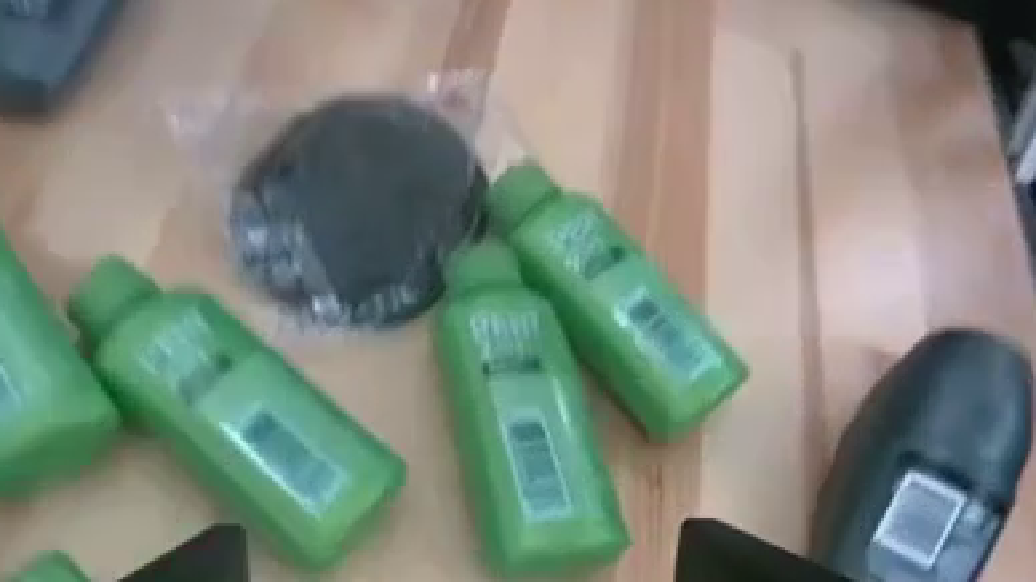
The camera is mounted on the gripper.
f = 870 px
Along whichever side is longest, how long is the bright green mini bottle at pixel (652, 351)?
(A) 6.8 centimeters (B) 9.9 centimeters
B
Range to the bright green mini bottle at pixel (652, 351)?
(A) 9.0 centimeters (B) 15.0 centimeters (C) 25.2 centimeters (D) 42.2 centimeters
C
